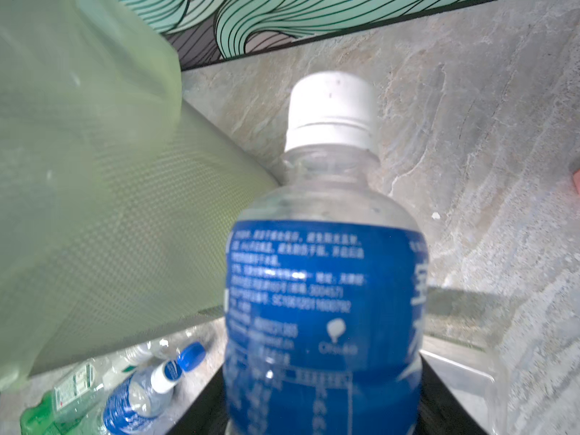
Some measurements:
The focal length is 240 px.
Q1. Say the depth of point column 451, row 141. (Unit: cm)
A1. approx. 25.8 centimetres

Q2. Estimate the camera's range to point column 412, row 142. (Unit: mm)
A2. approx. 278 millimetres

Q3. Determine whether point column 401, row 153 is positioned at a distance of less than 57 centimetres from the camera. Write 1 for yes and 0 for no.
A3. 1

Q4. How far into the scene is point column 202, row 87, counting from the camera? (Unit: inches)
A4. approx. 18.9 inches

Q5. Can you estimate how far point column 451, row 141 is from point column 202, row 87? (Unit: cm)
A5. approx. 43.4 centimetres

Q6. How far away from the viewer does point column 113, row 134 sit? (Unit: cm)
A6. approx. 13.4 centimetres

